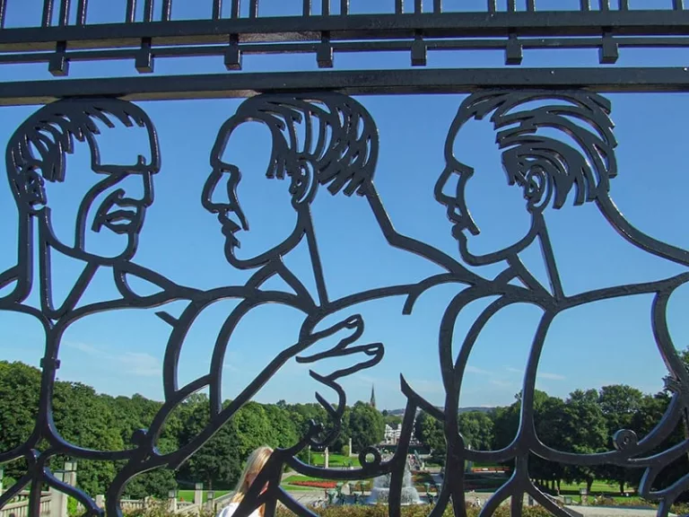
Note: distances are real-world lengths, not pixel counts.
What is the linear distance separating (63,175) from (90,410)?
3122cm

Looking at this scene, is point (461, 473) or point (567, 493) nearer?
point (461, 473)

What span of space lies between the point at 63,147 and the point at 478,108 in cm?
183

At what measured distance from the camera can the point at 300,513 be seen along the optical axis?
7.60ft

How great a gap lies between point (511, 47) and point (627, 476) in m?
23.0

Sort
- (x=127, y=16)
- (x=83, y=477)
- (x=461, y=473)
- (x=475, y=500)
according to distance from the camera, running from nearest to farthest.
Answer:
(x=461, y=473)
(x=127, y=16)
(x=475, y=500)
(x=83, y=477)

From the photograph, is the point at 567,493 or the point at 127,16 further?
the point at 567,493

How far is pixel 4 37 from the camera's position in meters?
2.81

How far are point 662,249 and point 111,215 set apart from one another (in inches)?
88.8

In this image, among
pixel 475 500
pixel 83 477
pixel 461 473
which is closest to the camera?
pixel 461 473

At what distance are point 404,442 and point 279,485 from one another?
0.50 meters

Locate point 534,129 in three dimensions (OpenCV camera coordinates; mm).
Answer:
(797, -541, 2609)

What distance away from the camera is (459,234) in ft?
8.11

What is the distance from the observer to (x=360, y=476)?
2.29 m

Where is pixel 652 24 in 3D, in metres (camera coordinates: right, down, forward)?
(1.28, -0.97, 2.58)

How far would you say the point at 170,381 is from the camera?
2451 millimetres

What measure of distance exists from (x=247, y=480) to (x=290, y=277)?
182cm

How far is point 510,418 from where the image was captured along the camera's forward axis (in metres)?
25.7

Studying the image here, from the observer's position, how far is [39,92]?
9.10 feet

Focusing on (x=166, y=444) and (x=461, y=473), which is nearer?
(x=461, y=473)

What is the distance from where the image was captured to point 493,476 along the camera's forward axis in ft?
99.3

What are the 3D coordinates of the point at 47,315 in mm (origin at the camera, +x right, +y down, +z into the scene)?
(-1209, 232, 2533)

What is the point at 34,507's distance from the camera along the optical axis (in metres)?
2.42
